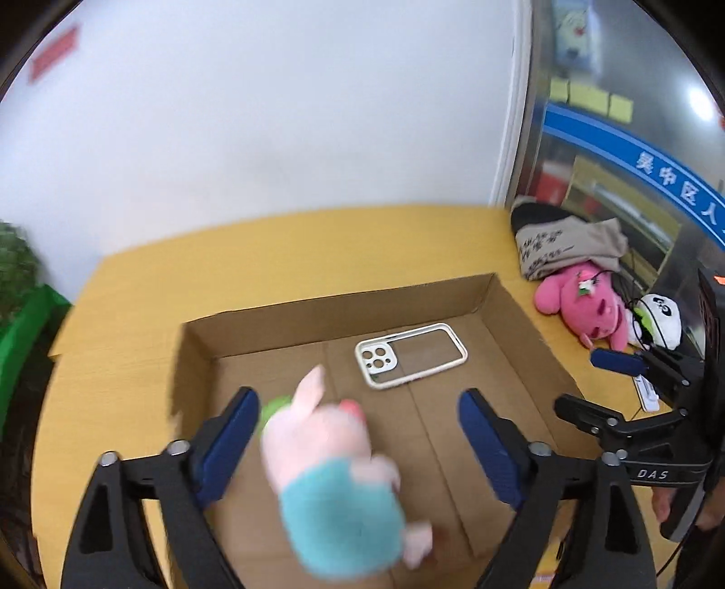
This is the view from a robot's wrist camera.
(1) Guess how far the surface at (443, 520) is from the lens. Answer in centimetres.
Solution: 21.5
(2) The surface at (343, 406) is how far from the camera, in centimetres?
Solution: 24.3
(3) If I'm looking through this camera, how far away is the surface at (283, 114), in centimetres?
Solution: 52.0
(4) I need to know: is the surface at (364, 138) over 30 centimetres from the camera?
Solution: Yes
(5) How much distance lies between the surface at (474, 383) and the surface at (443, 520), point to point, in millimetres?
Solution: 184
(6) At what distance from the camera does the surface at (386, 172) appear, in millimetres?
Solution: 701
